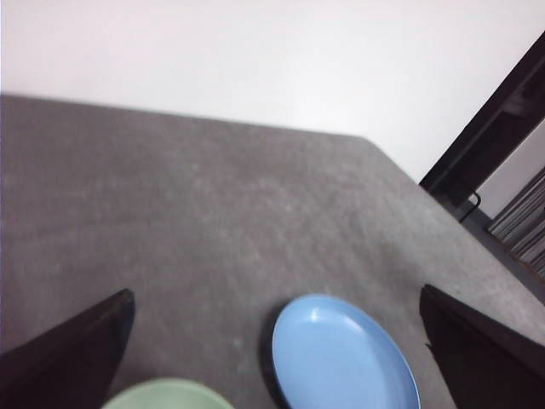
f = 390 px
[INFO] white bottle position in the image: not in frame
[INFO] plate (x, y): column 341, row 358
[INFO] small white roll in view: no
